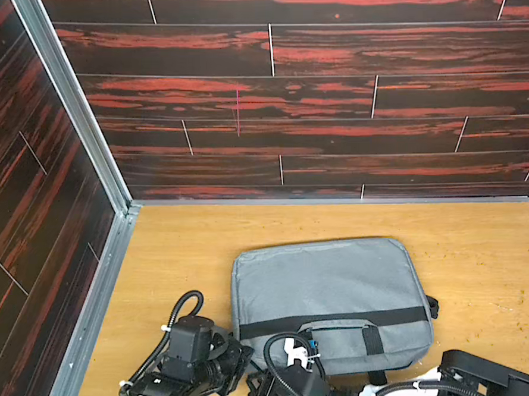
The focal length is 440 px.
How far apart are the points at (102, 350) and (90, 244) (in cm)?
28.9
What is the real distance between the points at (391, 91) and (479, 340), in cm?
58.6
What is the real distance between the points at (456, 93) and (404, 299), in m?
0.478
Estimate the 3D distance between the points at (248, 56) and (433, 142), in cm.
49.2
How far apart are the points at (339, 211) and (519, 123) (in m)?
0.498
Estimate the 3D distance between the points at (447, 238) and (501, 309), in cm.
22.6
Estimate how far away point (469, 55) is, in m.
0.919
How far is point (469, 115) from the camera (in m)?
1.037
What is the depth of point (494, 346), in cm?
95.4
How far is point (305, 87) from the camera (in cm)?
96.7
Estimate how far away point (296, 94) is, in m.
0.978
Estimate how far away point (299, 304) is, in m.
0.937
